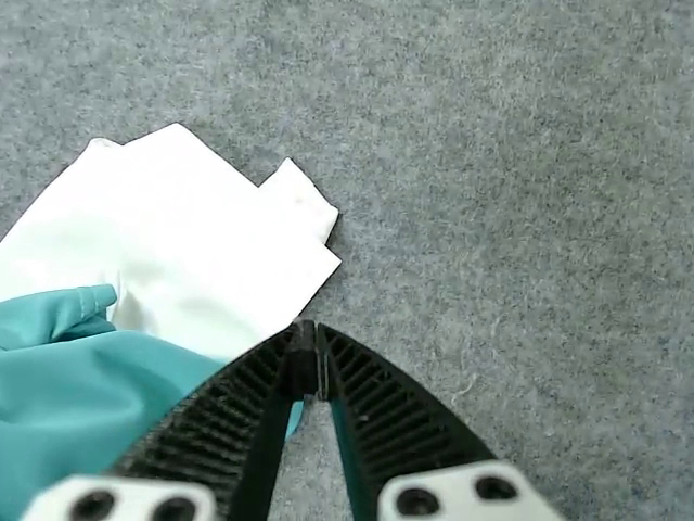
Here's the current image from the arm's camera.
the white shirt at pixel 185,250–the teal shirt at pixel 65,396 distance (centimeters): 8.3
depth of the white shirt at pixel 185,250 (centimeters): 23.3
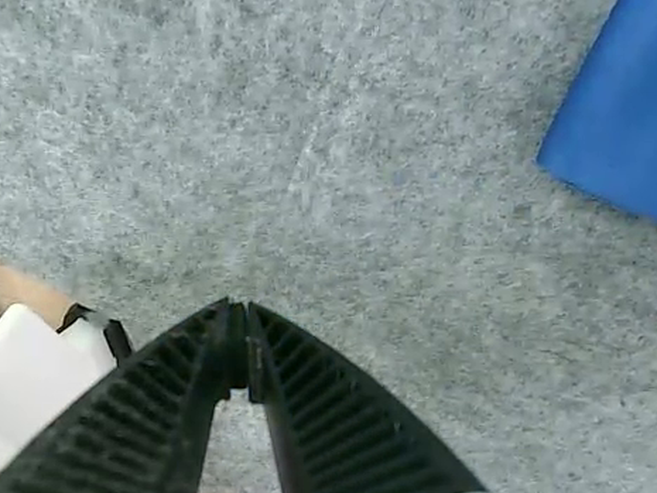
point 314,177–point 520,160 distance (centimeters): 6.4
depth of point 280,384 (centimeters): 10.9
